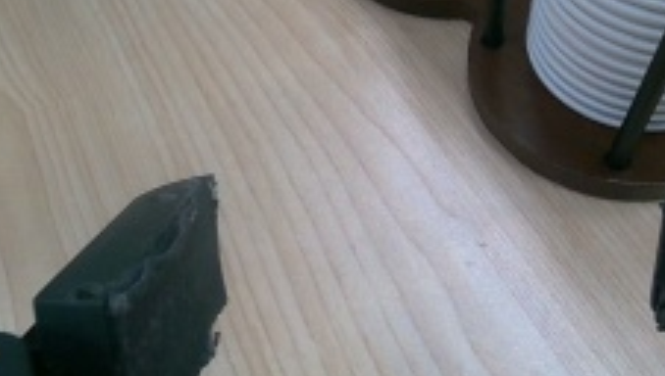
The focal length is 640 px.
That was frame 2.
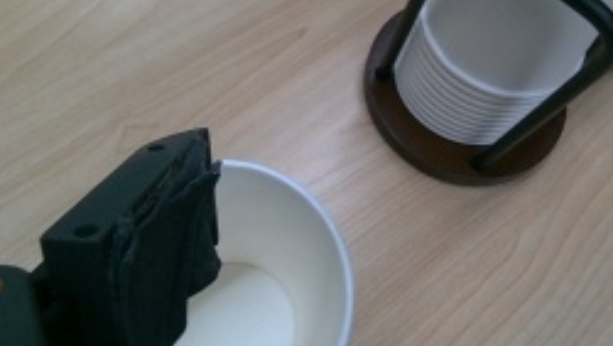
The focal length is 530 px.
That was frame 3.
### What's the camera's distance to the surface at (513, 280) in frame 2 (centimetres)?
19.3

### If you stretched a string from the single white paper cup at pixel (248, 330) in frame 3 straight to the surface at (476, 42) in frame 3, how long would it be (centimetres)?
14.6

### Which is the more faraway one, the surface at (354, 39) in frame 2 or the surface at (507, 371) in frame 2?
surface at (354, 39) in frame 2

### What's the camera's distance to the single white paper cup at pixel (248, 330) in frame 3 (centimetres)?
22.2

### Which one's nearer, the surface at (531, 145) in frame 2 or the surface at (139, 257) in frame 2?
surface at (139, 257) in frame 2

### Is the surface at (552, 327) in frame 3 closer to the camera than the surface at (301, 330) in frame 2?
No.

